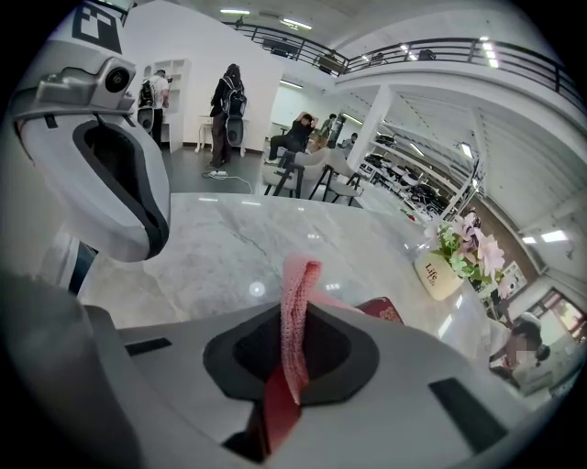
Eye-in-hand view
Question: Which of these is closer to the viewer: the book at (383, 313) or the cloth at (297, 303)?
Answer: cloth

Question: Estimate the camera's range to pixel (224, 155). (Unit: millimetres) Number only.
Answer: 2082

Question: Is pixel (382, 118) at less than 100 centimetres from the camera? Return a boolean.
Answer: False

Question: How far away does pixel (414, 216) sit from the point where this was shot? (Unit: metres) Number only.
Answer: 2.002

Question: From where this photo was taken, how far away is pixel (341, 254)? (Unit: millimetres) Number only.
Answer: 241

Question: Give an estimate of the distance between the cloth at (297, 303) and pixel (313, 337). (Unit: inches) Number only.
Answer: 1.0

